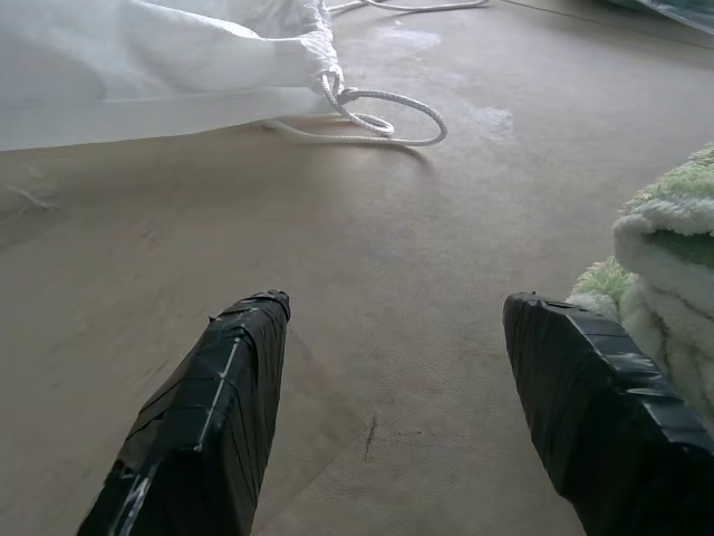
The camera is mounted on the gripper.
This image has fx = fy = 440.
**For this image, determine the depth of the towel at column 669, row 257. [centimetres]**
9.0 cm

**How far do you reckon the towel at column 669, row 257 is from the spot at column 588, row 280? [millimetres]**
30 mm

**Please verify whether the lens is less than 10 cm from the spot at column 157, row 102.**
No

